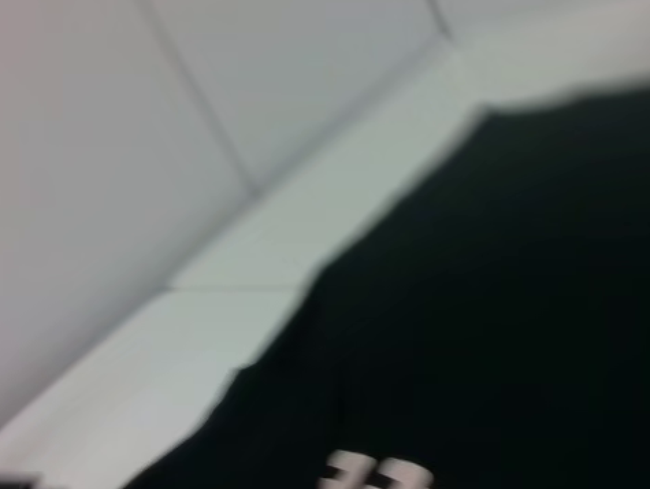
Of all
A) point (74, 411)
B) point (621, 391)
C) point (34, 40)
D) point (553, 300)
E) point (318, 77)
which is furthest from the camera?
point (318, 77)

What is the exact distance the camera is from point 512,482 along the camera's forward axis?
380 mm

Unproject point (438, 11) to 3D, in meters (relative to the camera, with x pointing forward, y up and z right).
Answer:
(1.190, 0.329, 0.161)

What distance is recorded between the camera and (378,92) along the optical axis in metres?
1.144

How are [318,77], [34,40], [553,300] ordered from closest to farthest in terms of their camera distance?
[553,300]
[34,40]
[318,77]

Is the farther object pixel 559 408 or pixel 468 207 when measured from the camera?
pixel 468 207

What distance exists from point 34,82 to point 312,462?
22.51 inches

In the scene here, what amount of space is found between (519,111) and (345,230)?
0.689ft

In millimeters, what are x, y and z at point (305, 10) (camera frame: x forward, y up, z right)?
(1068, 297, -24)

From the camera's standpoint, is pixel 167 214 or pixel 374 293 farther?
pixel 167 214

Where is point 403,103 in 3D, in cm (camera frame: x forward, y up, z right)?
(106.8, 18.0, 10.0)

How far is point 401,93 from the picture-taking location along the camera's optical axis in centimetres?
111.2

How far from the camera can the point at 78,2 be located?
89.6 centimetres

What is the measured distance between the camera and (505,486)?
381mm

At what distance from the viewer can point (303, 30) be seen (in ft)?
3.500

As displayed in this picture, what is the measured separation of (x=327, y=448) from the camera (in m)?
0.482

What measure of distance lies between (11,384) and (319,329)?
41.4 cm

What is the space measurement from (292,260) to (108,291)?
25.6 cm

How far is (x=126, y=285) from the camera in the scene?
93.8 cm

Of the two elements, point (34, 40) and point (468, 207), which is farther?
point (34, 40)

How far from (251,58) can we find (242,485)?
0.649 metres

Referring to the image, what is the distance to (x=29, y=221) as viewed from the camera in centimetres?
87.4

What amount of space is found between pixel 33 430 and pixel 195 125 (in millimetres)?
399
